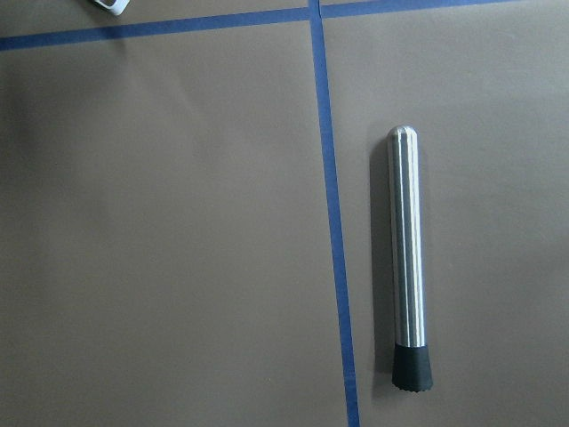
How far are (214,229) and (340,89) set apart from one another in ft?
0.50

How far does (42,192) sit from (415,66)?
31.6 cm

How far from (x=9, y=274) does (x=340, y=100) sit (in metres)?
0.30

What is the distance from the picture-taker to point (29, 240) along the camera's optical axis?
0.33m

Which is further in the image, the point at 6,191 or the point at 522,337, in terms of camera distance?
the point at 522,337

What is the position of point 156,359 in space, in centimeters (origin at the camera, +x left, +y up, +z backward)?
(10.7, -12.0, -34.4)

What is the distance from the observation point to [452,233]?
34.4 centimetres

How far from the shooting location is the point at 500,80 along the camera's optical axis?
33.5 centimetres

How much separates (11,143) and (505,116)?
1.304ft

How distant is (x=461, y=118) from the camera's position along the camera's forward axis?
33.6 cm

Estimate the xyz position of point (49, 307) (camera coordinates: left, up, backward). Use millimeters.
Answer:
(193, -75, -338)

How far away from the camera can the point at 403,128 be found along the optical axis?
32.3 centimetres

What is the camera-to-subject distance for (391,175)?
330mm

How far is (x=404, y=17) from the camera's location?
0.33 meters

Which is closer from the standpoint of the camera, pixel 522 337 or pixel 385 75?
pixel 385 75

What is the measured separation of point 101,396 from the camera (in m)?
0.34

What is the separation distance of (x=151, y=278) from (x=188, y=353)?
7.0 cm

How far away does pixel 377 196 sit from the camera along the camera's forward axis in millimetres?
339

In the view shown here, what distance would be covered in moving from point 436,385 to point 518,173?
0.19 meters

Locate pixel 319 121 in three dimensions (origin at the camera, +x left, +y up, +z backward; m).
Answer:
(-0.028, 0.076, -0.333)
